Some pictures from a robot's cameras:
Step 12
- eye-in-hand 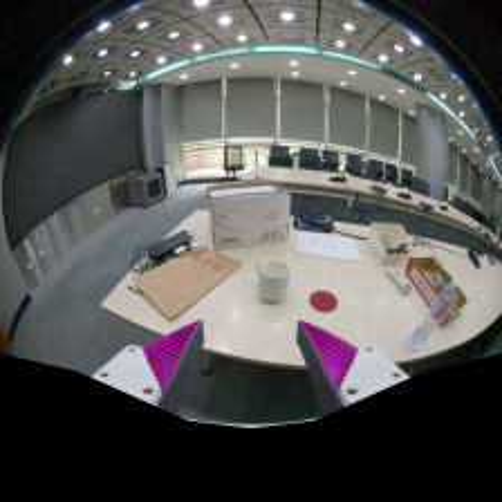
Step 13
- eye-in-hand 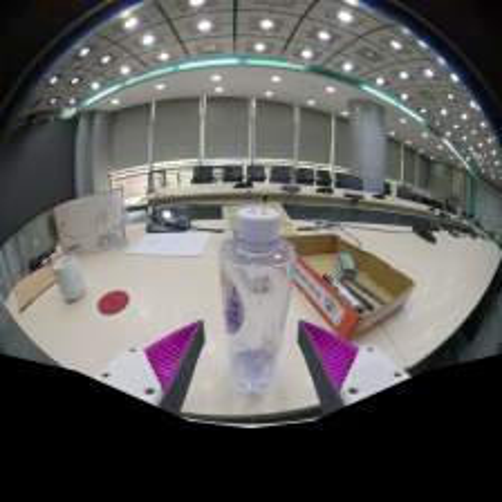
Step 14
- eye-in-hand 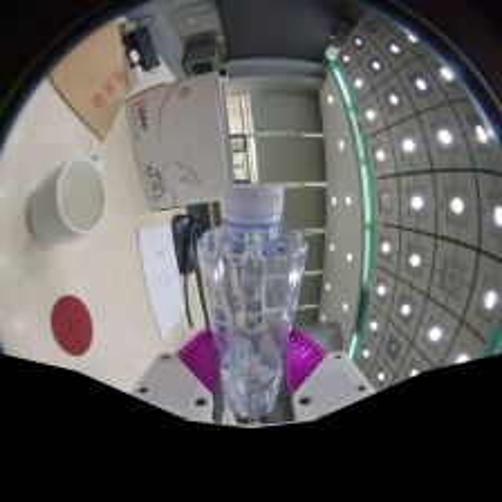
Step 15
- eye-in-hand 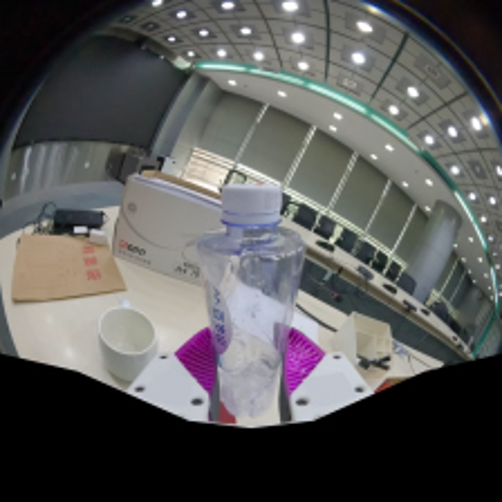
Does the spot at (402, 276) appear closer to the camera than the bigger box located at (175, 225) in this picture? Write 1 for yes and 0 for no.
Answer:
0
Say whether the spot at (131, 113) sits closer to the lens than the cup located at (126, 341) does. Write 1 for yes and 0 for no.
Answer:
0
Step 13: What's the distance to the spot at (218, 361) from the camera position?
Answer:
The spot at (218, 361) is at a depth of 268 mm.
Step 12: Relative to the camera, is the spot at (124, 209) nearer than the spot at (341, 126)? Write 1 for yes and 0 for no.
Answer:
1
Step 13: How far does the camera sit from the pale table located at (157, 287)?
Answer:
The distance between the camera and the pale table located at (157, 287) comes out to 435 mm.
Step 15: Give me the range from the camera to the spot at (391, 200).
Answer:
The spot at (391, 200) lies at roughly 4666 mm from the camera.
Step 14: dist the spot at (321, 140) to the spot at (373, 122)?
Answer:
The 3D distance between the spot at (321, 140) and the spot at (373, 122) comes to 2513 mm.
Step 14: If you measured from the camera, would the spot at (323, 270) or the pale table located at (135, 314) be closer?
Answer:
In the comparison between the spot at (323, 270) and the pale table located at (135, 314), the closer to the camera is the pale table located at (135, 314).
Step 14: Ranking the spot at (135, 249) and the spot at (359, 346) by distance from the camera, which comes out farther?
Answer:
Between the spot at (135, 249) and the spot at (359, 346), the more distant from the lens is the spot at (359, 346).
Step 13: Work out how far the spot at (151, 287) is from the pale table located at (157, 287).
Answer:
In the real scene, the spot at (151, 287) and the pale table located at (157, 287) are separated by 18 mm, point to point.
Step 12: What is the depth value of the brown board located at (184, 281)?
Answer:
By my estimate, the brown board located at (184, 281) is 635 mm from the camera.
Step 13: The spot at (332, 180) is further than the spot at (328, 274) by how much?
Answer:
The difference in camera distance, the spot at (332, 180) minus the spot at (328, 274), is 5434 mm.
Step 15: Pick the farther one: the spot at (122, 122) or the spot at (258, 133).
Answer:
Between the spot at (258, 133) and the spot at (122, 122), the one that lies farther from the camera is the spot at (258, 133).
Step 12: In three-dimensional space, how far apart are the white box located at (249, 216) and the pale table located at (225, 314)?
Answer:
The real-world distance between the white box located at (249, 216) and the pale table located at (225, 314) is approximately 389 mm.
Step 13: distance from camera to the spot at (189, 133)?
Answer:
The range from the camera to the spot at (189, 133) is 4325 mm.
